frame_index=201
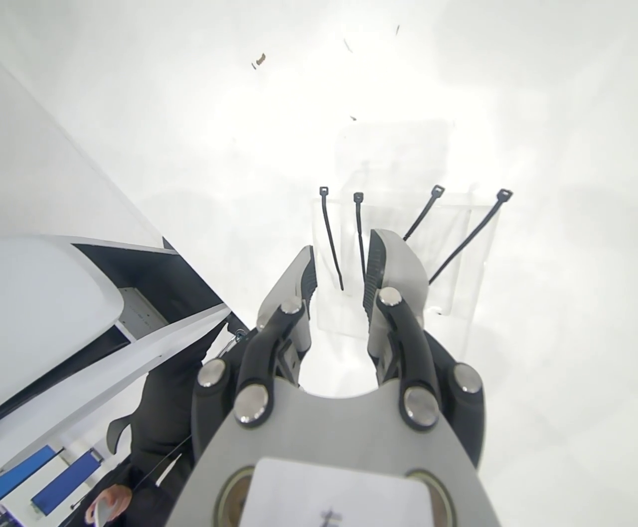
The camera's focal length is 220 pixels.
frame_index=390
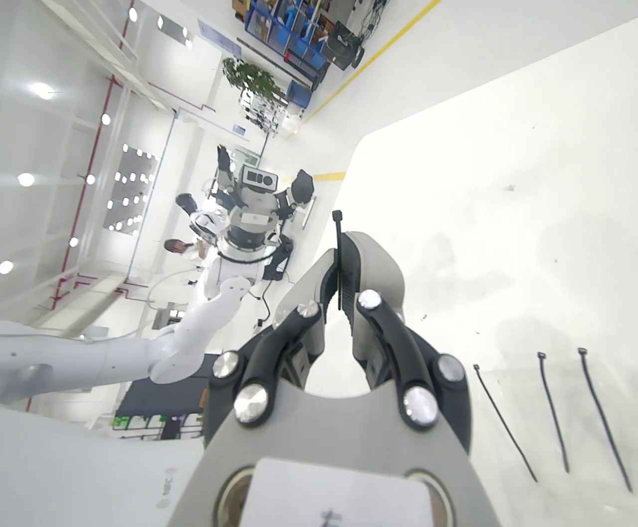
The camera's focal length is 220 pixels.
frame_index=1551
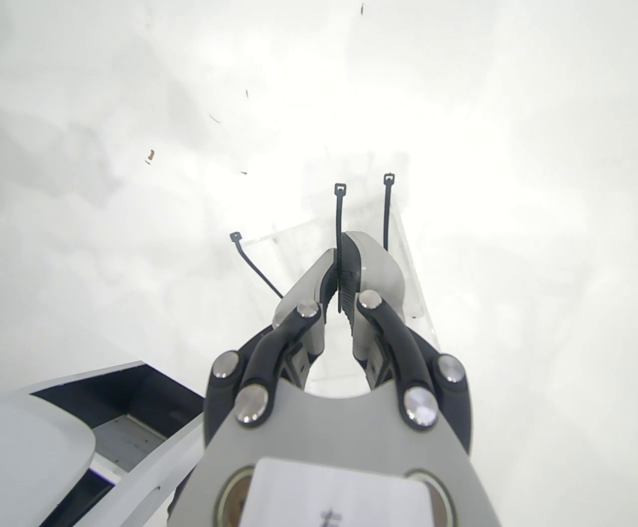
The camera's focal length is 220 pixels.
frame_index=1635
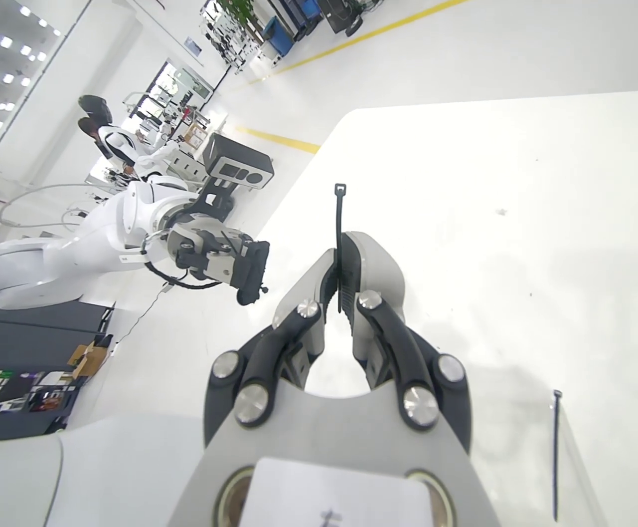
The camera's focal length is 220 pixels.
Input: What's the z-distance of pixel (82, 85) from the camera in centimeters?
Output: 457.2
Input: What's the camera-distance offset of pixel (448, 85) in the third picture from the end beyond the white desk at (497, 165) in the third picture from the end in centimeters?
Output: 110.4
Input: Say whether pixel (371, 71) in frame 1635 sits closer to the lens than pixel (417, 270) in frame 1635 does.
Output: No.
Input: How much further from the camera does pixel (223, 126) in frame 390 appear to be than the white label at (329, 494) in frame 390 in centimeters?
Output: 586.3
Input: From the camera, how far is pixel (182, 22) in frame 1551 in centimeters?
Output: 13.4
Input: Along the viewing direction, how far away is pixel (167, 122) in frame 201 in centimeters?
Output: 19.1
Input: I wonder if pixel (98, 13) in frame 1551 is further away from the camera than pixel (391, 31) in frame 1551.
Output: Yes.
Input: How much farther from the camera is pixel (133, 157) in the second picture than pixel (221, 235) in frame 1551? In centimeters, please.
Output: 527.0
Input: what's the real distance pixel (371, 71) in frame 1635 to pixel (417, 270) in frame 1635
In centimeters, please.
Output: 246.0
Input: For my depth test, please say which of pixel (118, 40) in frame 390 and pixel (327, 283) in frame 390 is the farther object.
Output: pixel (118, 40) in frame 390
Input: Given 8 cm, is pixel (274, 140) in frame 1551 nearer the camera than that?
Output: No.
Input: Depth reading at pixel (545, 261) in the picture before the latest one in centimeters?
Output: 12.8
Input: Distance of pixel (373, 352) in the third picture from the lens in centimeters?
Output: 8.3
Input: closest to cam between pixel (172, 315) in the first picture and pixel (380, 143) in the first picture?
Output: pixel (380, 143) in the first picture
